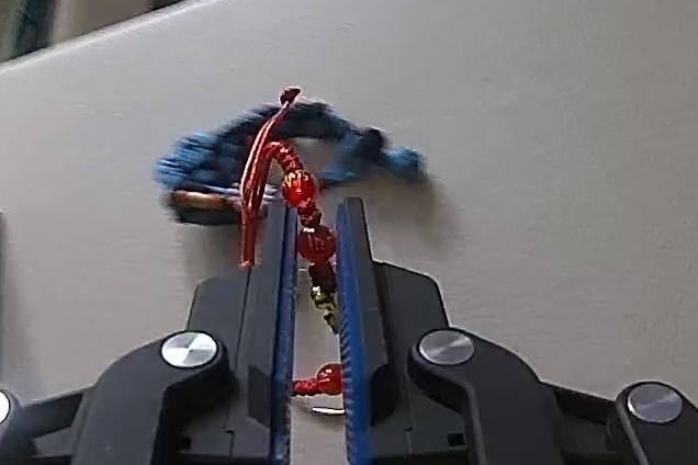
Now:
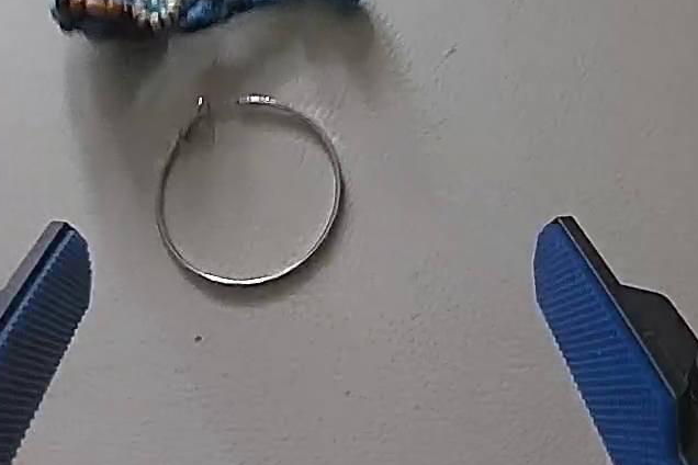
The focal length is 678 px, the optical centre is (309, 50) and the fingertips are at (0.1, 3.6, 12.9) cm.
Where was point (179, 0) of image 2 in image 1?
[272, 190]
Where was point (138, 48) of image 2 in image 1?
[240, 226]
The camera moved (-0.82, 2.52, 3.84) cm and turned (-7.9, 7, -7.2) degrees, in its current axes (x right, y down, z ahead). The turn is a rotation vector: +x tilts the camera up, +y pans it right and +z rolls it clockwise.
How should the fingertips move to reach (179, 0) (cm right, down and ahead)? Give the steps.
In image 1: (272, 190)
Lens distortion: small
Corrected for the turn = (272, 190) rotated by (7.9, -7, 7.2) degrees = (178, 85)
Parallax in y = 85 - 0 = 85 px
Pixels from centre = 85 - 50 = 35 px
Depth = (focal length * move down - pixels from centre * move ahead) / parallax = (678 * 2.52 - 35 * 3.84) / 85 = (1708.56 - 134.4) / 85 = 1574.16 / 85 = 18.5 cm
Right of the camera = (x - centre x) * depth / focal length = (179 - 309) * 18.5 / 678 = -3.5 cm
Down from the camera = (y - centre y) * depth / focal length = (0 - 50) * 18.5 / 678 = -1.4 cm
From the fingertips = (right, down, depth) - fingertips = (-3.5, -1.4, 18.5) - (0.1, 3.6, 12.9) = (-3.6, -5.0, 5.6) cm
Would the fingertips close on that exact spot? no
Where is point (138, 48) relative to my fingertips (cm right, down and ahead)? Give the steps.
In image 1: (240, 226)
Lens distortion: too large to triangulate
Depth ~ 20.4 cm
Right of the camera = (x - centre x) * depth / focal length = (138 - 309) * 20.4 / 678 = -5.1 cm
Down from the camera = (y - centre y) * depth / focal length = (48 - 50) * 20.4 / 678 = -0.1 cm
From the fingertips = (right, down, depth) - fingertips = (-5.1, -0.1, 20.4) - (0.1, 3.6, 12.9) = (-5.2, -3.7, 7.5) cm
Would the fingertips close on that exact spot? no
